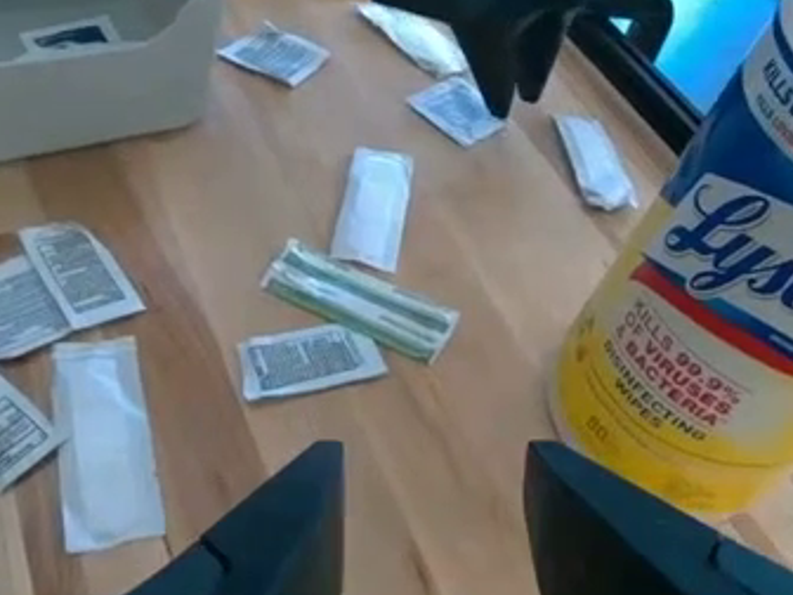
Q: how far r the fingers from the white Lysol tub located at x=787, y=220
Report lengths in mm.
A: 153 mm.
